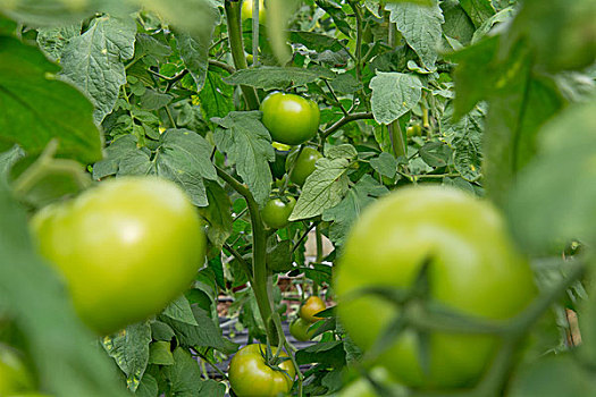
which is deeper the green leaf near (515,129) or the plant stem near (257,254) plant stem
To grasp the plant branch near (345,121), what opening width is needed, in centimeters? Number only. 0.7
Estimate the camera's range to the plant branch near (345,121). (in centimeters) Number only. 93.4
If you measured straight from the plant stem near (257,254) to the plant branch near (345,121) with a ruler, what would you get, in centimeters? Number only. 15.9
